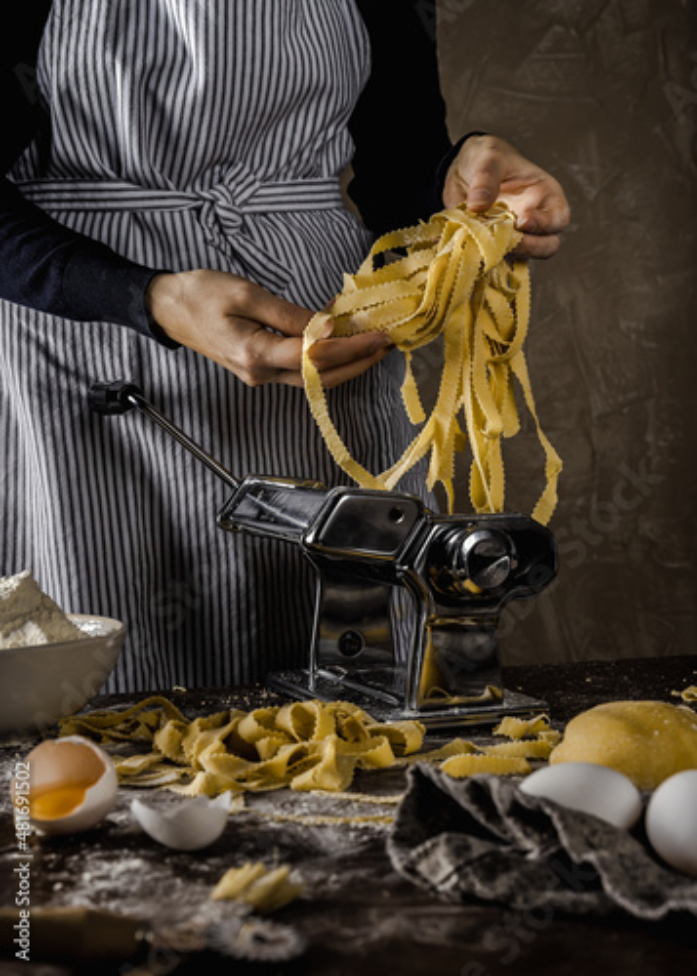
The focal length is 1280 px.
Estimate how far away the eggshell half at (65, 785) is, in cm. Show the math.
Opposite edges: (10, 785), (118, 785)
Physical size ≈ 7.2 cm
Size in pixels = 118 - 10 = 108 px
Distance = focal length × physical size / size in pixels = 1280 × 7.2 / 108 = 85.3 cm
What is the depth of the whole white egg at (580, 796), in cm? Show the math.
Opposite edges: (527, 776), (639, 818)
Physical size ≈ 7.4 cm
Size in pixels = √((639 - 527)² + (818 - 776)²) = 120 px
Distance = focal length × physical size / size in pixels = 1280 × 7.4 / 120 = 78.9 cm
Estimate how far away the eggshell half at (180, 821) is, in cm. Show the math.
Opposite edges: (130, 812), (230, 805)
Physical size ≈ 6.4 cm
Size in pixels = √((230 - 130)² + (812 - 805)²) = 100 px
Distance = focal length × physical size / size in pixels = 1280 × 6.4 / 100 = 81.9 cm
